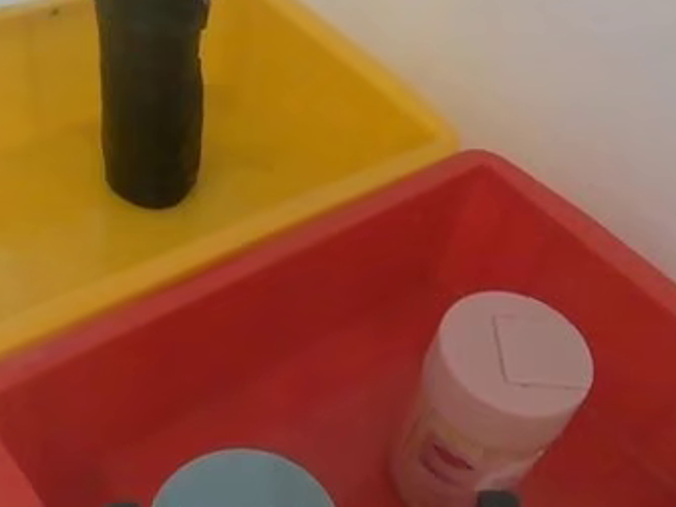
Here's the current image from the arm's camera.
closer to camera: the spot at column 161, row 270 or the spot at column 53, row 178? Answer in a sentence.

Of the spot at column 53, row 178 and the spot at column 161, row 270, the one nearer the lens is the spot at column 161, row 270.

Let me know the depth of the spot at column 125, row 491. Answer in a sentence.

The spot at column 125, row 491 appears at a camera distance of 10.8 inches.

Farther one, the spot at column 594, row 467 or the spot at column 89, row 97? Answer in a sentence.

Depth comparison of the spot at column 594, row 467 and the spot at column 89, row 97: the farther is the spot at column 89, row 97.

What's the range from the camera to the spot at column 672, row 292? Answer in a sentence.

The spot at column 672, row 292 is at a depth of 11.9 inches.

depth from camera for the spot at column 282, row 125
Answer in a sentence.

The z-distance from the camera to the spot at column 282, row 125 is 16.5 inches.

Measure how far the spot at column 53, row 178 and the spot at column 594, row 467 are from each other. Answer in a sentence.

Between the spot at column 53, row 178 and the spot at column 594, row 467, the distance is 11.0 inches.

